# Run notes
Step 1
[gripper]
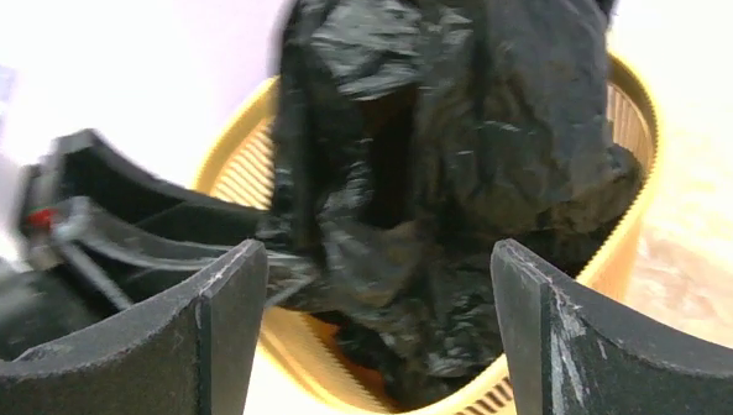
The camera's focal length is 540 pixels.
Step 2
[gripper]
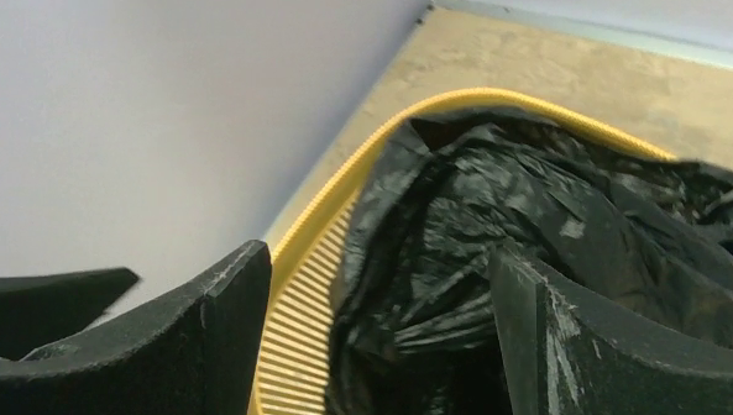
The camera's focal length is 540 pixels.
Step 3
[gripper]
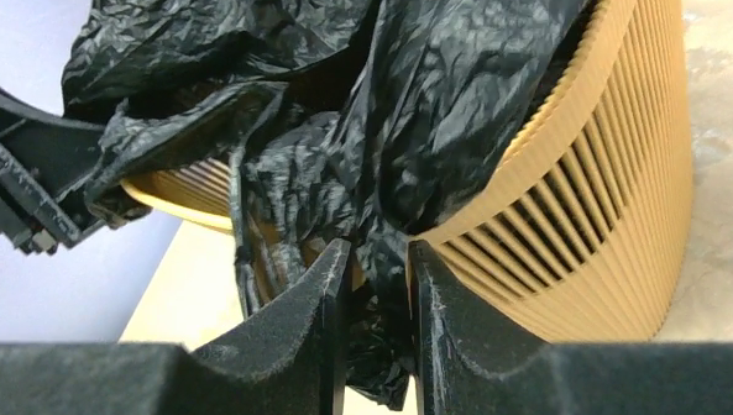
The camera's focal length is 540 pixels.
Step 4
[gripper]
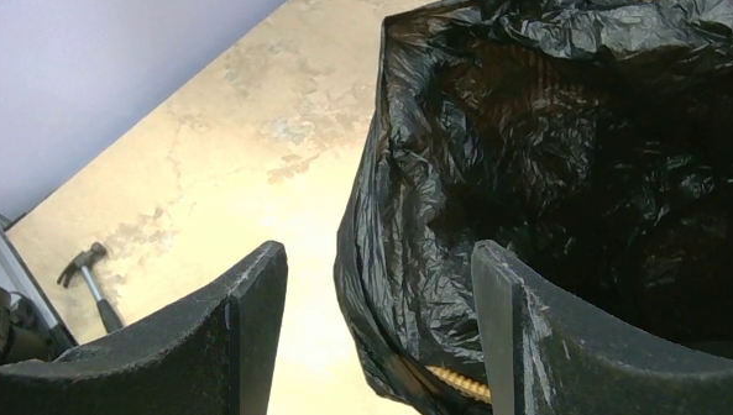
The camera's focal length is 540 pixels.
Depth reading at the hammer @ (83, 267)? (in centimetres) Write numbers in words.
Sixty-eight centimetres
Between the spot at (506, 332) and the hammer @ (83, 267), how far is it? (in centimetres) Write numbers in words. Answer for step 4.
Sixty-nine centimetres
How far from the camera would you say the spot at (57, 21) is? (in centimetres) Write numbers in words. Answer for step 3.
Sixty-four centimetres
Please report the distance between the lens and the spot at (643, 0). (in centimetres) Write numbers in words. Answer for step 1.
Sixty-three centimetres
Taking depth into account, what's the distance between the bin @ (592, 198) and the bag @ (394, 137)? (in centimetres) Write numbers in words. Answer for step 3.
Ten centimetres
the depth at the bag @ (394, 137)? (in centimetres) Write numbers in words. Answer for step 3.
Fourteen centimetres
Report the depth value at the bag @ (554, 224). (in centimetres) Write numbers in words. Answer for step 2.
Twenty centimetres
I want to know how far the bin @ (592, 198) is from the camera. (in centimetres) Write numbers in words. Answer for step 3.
Twenty centimetres
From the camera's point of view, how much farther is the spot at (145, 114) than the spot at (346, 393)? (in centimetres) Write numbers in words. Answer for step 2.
Forty-one centimetres
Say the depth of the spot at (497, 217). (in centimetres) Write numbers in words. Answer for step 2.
Twenty-one centimetres
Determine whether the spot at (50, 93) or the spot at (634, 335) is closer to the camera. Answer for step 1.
The spot at (634, 335)
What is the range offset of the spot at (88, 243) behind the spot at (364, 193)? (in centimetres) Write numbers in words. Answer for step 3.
Fifty-eight centimetres
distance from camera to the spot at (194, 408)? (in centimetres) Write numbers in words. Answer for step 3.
Four centimetres
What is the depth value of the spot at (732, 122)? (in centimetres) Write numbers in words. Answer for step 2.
Fifty-two centimetres
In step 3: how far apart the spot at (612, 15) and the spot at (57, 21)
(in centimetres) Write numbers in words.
Sixty-eight centimetres
